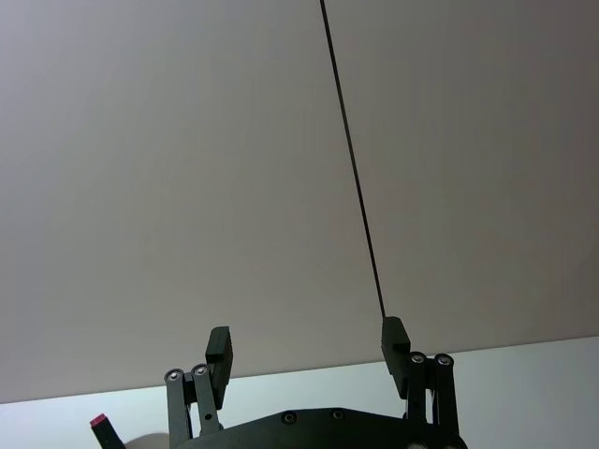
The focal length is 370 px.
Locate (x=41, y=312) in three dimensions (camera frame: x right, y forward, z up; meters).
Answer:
(-0.396, 0.566, -0.137)

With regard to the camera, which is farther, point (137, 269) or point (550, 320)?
point (137, 269)

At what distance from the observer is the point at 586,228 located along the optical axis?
418 mm

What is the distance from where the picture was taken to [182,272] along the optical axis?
0.517m

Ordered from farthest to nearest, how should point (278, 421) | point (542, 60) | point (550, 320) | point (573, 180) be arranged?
point (550, 320) > point (573, 180) > point (542, 60) > point (278, 421)

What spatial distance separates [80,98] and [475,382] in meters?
0.595

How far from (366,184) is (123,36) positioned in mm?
329

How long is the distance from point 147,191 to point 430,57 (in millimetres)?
374

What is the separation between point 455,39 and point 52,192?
53.1 cm

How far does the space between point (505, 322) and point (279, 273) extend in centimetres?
30.0

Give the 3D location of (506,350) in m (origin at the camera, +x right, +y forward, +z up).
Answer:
(0.274, 0.478, -0.164)

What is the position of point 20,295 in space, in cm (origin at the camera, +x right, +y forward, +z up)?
(-42.2, 55.5, -10.7)

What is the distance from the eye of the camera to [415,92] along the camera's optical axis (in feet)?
1.304

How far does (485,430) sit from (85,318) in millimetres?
561

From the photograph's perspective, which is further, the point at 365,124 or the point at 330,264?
the point at 330,264

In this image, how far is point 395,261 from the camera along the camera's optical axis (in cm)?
46.6

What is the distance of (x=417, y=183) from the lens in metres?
0.430

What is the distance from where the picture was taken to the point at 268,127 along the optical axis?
43.4 centimetres

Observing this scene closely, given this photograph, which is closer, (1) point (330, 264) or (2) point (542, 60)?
(2) point (542, 60)

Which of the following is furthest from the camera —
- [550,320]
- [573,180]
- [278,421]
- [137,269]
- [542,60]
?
[137,269]

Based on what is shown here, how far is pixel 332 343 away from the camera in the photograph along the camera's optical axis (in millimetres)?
519

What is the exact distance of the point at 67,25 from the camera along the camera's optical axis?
1.379ft

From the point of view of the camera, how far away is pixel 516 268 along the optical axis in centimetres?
44.6
